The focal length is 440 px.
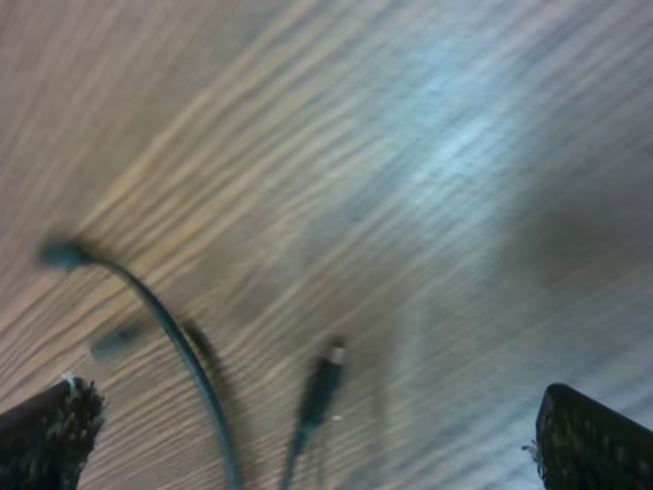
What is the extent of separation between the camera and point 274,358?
0.185 m

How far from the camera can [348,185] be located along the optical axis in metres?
0.163

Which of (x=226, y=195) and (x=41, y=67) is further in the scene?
(x=41, y=67)

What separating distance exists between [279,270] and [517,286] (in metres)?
0.088

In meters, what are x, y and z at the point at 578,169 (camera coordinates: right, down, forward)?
(0.077, -0.023, 0.134)

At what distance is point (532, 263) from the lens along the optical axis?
142 millimetres

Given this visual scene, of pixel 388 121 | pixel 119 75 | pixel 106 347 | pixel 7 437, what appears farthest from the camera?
pixel 106 347

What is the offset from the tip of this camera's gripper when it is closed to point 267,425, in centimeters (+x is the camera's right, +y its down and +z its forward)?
(-2.5, 4.4, 9.6)

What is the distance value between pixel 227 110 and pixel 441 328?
0.118m

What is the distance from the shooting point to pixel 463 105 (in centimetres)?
14.4

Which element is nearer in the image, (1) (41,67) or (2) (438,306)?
(2) (438,306)

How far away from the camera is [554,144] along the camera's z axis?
5.34 inches

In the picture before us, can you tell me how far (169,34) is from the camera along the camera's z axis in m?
0.183

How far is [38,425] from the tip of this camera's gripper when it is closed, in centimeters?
5.3

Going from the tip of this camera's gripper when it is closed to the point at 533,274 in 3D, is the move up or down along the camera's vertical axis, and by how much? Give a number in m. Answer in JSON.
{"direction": "up", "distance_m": 0.025}

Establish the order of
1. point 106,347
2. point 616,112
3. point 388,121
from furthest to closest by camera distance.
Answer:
point 106,347
point 388,121
point 616,112

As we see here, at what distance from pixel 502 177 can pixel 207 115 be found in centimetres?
11.7

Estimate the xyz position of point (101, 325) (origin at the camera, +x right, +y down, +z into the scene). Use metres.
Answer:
(-0.114, 0.041, 0.222)

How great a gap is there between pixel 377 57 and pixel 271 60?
42 millimetres

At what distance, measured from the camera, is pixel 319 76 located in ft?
0.529

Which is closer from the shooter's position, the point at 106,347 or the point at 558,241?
the point at 558,241

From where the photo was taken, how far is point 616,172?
130mm

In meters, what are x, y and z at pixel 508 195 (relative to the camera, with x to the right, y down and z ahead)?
(0.059, -0.016, 0.143)

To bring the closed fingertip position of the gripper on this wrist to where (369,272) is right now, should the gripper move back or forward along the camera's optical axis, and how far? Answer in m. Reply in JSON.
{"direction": "forward", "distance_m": 0.069}

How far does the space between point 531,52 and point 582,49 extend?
1.4 centimetres

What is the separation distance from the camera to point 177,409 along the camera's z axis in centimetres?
21.0

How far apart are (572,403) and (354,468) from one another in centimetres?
11.7
